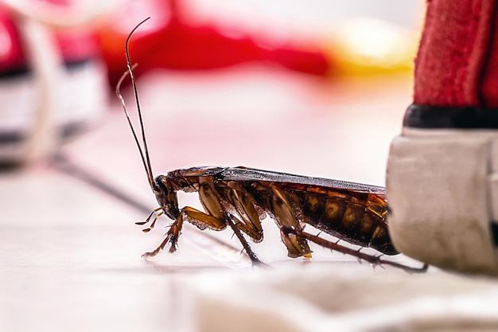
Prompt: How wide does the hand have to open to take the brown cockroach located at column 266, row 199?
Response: 1.3 cm

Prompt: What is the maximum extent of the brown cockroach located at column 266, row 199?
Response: 4.3 cm

